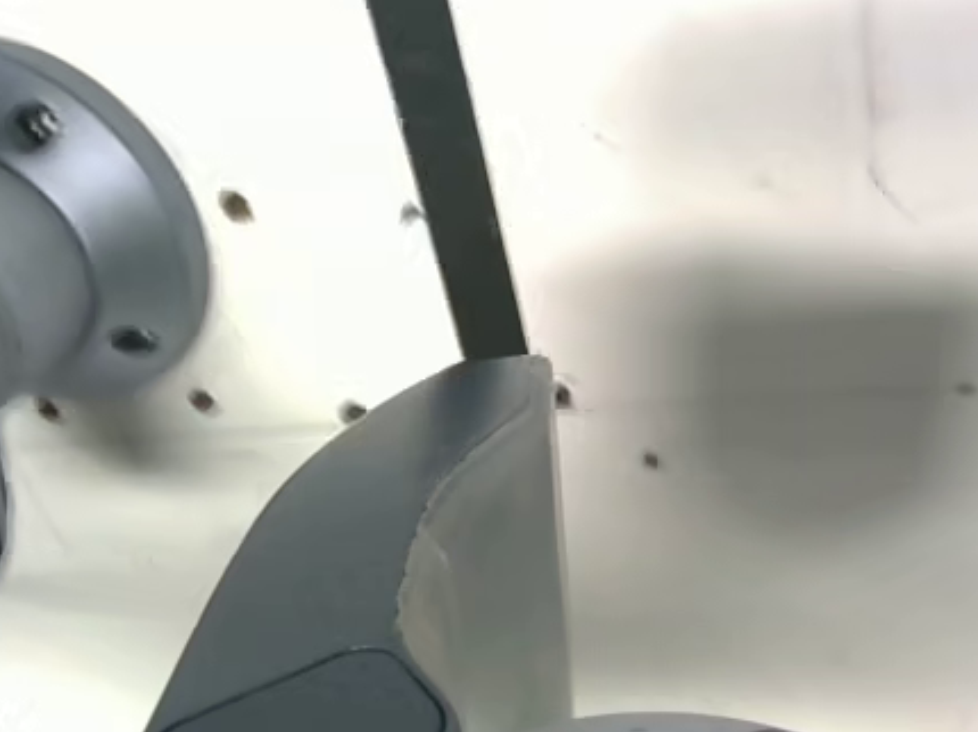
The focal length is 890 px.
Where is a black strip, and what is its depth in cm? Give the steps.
Location: (433, 130)
Opposite edges: (404, 134), (474, 116)
Size in pixels = √((474 - 404)² + (134 - 116)²) = 72 px
Real size ≈ 1.9 cm
Distance = focal length × real size / size in pixels = 890 × 1.9 / 72 = 23.5 cm
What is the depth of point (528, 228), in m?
0.23
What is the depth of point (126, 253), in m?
0.24
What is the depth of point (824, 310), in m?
0.23
